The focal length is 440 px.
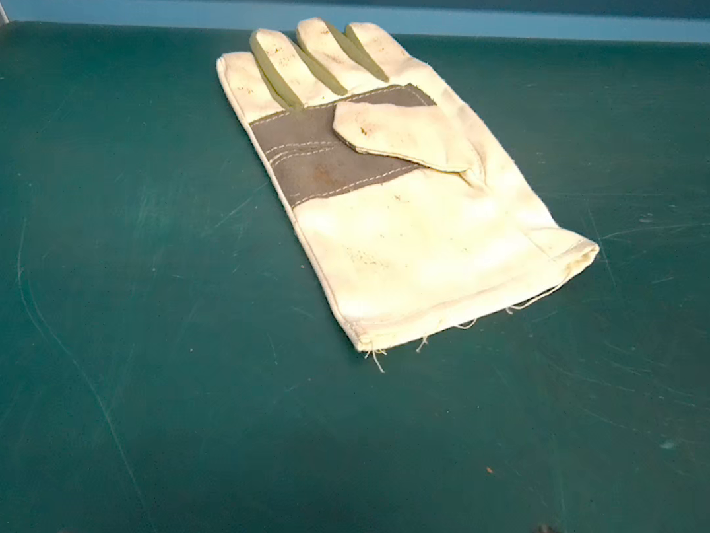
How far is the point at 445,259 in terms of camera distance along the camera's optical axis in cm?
21.0

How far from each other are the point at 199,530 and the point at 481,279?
5.75 inches

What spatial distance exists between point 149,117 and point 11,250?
0.358 feet

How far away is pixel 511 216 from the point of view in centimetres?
22.9

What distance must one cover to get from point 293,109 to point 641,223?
0.636ft

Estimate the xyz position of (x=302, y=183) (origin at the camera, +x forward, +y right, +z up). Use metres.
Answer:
(0.231, -0.029, 0.039)

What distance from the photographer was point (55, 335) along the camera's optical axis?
171 millimetres

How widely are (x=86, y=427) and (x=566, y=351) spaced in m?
0.188

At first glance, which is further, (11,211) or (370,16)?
(370,16)

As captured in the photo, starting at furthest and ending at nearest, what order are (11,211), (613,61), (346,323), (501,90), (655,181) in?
(613,61) → (501,90) → (655,181) → (11,211) → (346,323)

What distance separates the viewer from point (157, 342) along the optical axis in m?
0.174

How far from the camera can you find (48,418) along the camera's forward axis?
0.151 metres

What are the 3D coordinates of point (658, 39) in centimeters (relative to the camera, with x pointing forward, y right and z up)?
(37.8, 23.2, 16.3)

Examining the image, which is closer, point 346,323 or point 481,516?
point 481,516

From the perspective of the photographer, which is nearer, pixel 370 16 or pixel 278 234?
pixel 278 234

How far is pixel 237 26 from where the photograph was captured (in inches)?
14.03

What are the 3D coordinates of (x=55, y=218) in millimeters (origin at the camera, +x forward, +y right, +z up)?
(210, -152, 22)

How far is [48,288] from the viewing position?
185 millimetres

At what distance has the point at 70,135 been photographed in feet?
0.815

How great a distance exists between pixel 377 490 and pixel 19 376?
0.143 metres

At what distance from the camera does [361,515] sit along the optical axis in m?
0.144

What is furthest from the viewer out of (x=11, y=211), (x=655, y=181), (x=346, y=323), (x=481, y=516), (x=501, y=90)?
(x=501, y=90)

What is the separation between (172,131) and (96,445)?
6.84 inches
